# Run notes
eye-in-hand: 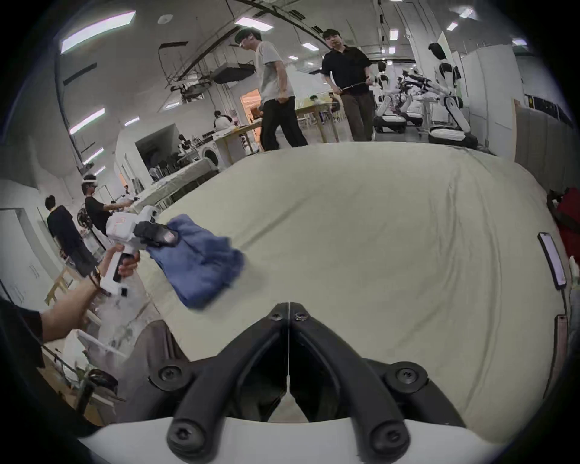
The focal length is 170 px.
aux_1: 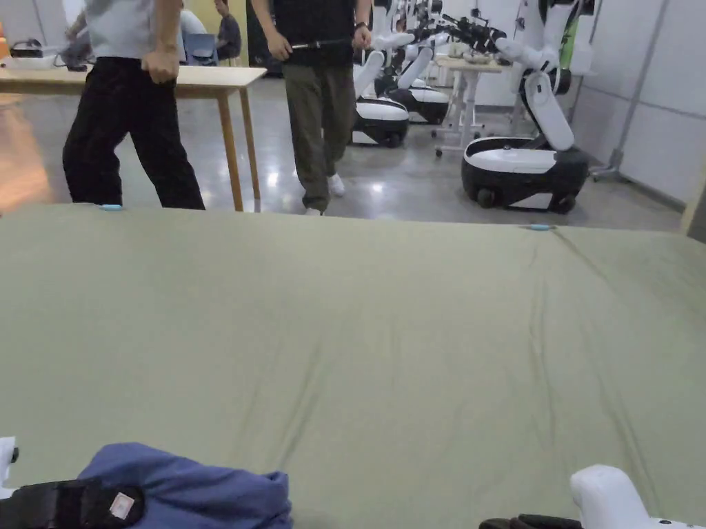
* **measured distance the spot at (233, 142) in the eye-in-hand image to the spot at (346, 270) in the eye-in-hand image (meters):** 2.94
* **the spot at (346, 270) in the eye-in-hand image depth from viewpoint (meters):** 0.25
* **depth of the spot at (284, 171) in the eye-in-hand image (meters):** 0.72
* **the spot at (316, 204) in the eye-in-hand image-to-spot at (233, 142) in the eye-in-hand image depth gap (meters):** 2.10
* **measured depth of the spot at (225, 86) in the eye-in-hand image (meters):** 5.47
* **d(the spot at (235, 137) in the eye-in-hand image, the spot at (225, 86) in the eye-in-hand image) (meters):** 6.02
